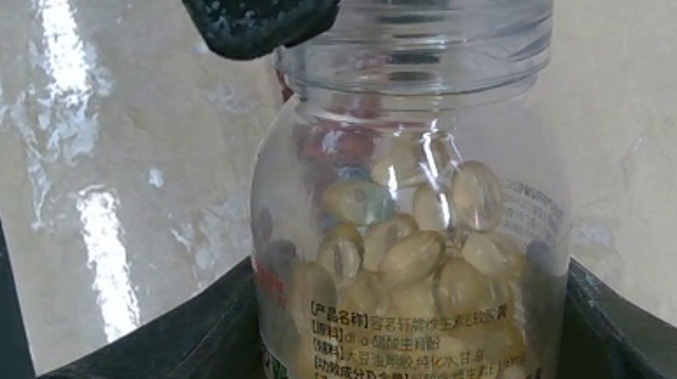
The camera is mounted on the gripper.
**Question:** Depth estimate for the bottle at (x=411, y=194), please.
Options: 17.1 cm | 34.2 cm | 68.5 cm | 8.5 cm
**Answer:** 8.5 cm

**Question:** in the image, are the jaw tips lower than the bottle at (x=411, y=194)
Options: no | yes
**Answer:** yes

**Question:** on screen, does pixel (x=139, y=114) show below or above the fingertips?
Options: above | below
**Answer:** above

